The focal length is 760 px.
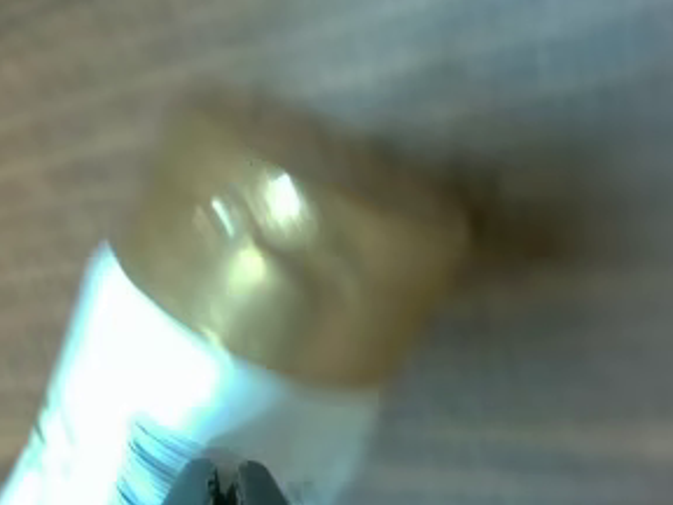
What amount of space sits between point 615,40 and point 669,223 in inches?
1.23

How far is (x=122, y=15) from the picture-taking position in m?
0.144

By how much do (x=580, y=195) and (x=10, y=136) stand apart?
0.111m

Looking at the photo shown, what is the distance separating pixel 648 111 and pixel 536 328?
0.040m

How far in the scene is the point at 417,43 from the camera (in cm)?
13.6

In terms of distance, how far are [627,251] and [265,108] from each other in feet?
0.221

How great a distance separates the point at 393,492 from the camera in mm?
147

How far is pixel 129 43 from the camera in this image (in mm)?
145

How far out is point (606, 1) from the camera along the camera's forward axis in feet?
0.427

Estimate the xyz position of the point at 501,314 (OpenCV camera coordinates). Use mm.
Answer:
(28, 11, 139)

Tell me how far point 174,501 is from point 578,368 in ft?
0.272

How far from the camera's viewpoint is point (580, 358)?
0.454 feet

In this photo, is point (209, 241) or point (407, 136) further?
point (407, 136)

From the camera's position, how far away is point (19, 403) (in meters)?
0.159

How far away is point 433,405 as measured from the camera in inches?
5.66

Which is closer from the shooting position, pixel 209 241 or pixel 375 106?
pixel 209 241

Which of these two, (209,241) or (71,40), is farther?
(71,40)

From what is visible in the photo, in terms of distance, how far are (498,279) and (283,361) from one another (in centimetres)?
4.7

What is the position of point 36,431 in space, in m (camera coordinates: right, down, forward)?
(-0.066, 0.039, 0.159)

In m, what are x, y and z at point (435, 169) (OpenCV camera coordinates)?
(0.017, -0.015, 0.138)

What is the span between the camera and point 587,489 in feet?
0.462
